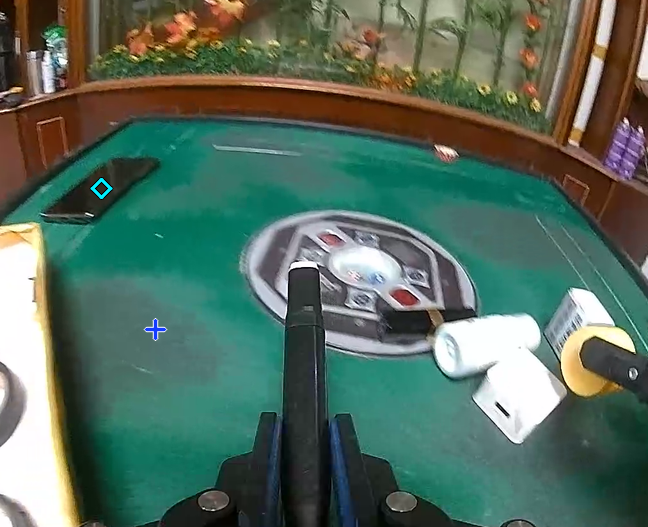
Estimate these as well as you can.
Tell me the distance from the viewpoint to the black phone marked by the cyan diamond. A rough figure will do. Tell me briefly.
About 38 centimeters.
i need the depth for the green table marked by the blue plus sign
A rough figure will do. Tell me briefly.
I'd say 23 centimeters.
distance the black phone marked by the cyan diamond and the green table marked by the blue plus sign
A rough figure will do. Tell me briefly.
Approximately 23 centimeters.
